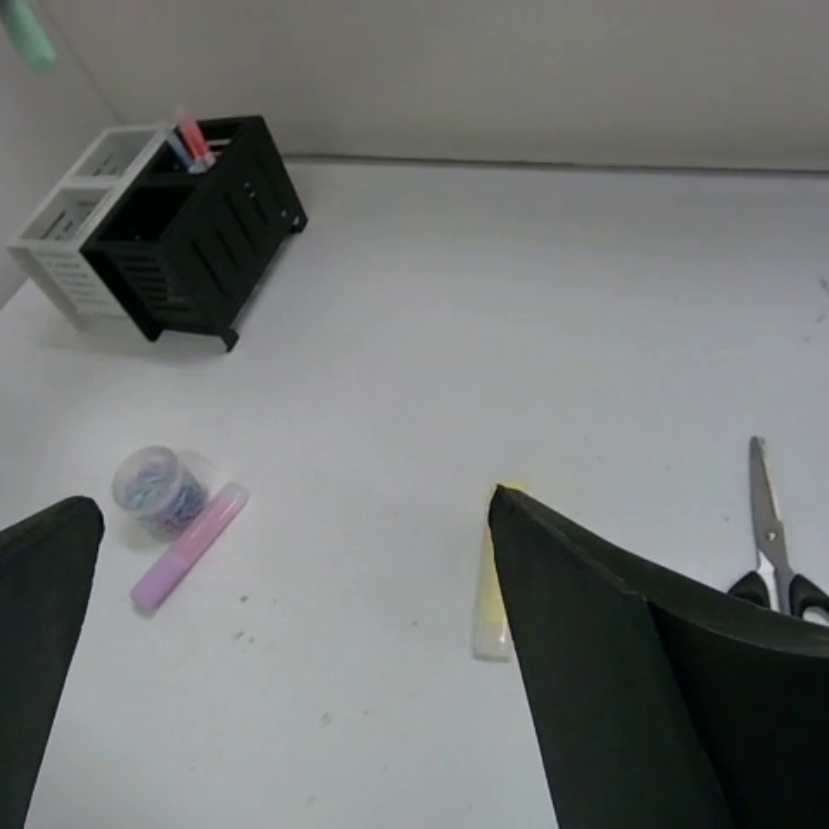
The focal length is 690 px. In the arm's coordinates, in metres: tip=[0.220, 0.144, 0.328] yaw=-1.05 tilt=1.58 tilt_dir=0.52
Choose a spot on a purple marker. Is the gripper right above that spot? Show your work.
Purple marker: at (170, 569)
Spot straight below the gripper: (498, 796)
Gap right in the image ~ -0.215 m
Gap up in the image ~ 0.168 m
Image right, in the arm's axes = (cos(yaw), sin(yaw)) = (cos(-1.05), sin(-1.05)) = (0.498, -0.867)
Image up, in the arm's axes = (-sin(yaw), cos(yaw)) = (0.867, 0.498)
Move = gap right * image right + gap up * image up = -0.215 * (0.498, -0.867) + 0.168 * (0.867, 0.498) = (0.039, 0.270) m
Goal = tip + move = (0.220, 0.144) + (0.039, 0.270) = (0.259, 0.414) m
Distance to move = sqrt(0.039**2 + 0.270**2) = 0.273 m
Lined up (within 0.02 m)? 0.273 >= 0.02, so no
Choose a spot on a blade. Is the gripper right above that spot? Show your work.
Blade: at (765, 508)
Spot straight below the gripper: (498, 796)
Gap right in the image ~ 0.187 m
Gap up in the image ~ 0.139 m
Image right, in the arm's axes = (cos(yaw), sin(yaw)) = (cos(-1.05), sin(-1.05)) = (0.498, -0.867)
Image up, in the arm's axes = (-sin(yaw), cos(yaw)) = (0.867, 0.498)
Move = gap right * image right + gap up * image up = 0.187 * (0.498, -0.867) + 0.139 * (0.867, 0.498) = (0.214, -0.093) m
Goal = tip + move = (0.220, 0.144) + (0.214, -0.093) = (0.434, 0.051) m
Distance to move = sqrt(0.214**2 + (-0.093)**2) = 0.233 m
Lined up (within 0.02 m)? 0.233 >= 0.02, so no
